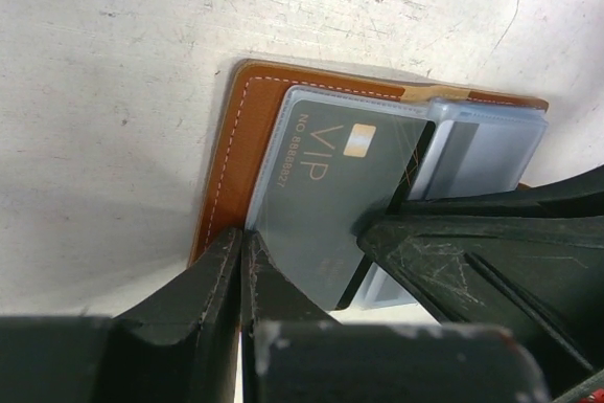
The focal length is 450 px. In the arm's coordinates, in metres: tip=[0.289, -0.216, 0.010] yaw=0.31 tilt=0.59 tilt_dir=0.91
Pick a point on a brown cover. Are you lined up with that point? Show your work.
Brown cover: pixel (263, 80)
Where the gripper would land: (234, 228)
Offset right in the picture ≈ 0.008 m
Offset up in the picture ≈ 0.052 m
Picture right, in the arm's axes = (cos(yaw), sin(yaw)) = (cos(0.31), sin(0.31)) = (0.952, 0.305)
Picture up, in the arm's axes = (-sin(yaw), cos(yaw)) = (-0.305, 0.952)
Move = offset right × picture right + offset up × picture up = 0.008 × (0.952, 0.305) + 0.052 × (-0.305, 0.952) = (-0.008, 0.052) m
New position = tip + move = (0.289, -0.216) + (-0.008, 0.052) = (0.281, -0.164) m
Length of the move = √((-0.008)² + 0.052²) = 0.053 m
Lined up (within 0.02 m)? 0.053 ≥ 0.02, so no
